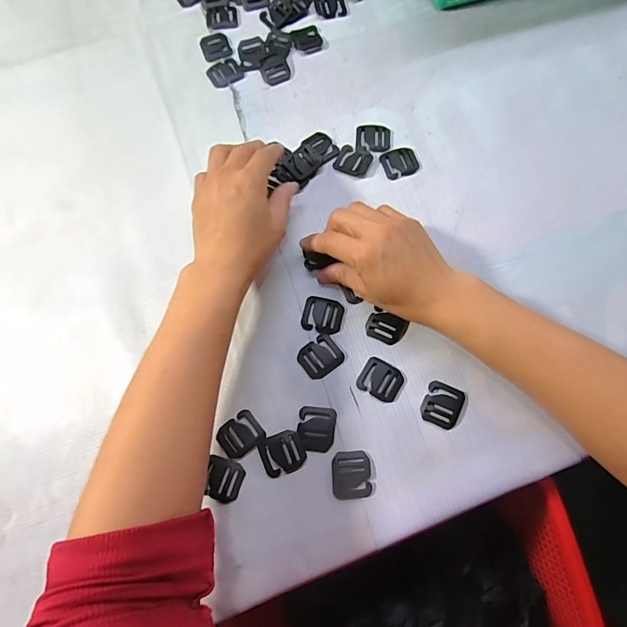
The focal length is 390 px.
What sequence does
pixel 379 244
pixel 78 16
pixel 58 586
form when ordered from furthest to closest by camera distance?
1. pixel 78 16
2. pixel 379 244
3. pixel 58 586

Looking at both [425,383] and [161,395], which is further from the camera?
[425,383]

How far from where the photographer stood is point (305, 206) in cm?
38.9

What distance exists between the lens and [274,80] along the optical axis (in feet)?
1.468

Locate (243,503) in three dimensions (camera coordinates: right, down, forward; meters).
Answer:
(-0.054, 0.150, 0.297)

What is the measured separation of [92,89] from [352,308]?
1.250 feet

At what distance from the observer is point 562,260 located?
0.337 m

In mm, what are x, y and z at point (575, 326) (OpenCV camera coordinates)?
(231, 12, 322)

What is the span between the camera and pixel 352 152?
1.322 feet

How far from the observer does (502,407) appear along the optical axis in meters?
0.304

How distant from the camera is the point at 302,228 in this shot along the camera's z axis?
1.250 feet

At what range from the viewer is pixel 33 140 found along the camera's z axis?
1.482 ft

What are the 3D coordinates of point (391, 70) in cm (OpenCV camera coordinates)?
(8.6, -25.8, 43.7)

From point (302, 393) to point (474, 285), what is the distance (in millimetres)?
163

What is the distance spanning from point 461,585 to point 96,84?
656 mm

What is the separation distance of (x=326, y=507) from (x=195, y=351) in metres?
0.156

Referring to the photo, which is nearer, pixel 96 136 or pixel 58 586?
pixel 58 586

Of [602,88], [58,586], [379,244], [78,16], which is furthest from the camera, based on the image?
[78,16]

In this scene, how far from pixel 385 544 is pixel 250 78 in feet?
1.562

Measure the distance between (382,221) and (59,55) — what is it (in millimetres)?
442

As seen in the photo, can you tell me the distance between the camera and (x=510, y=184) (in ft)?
1.219

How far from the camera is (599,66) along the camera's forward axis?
41.5 centimetres

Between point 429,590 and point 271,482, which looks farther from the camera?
point 429,590
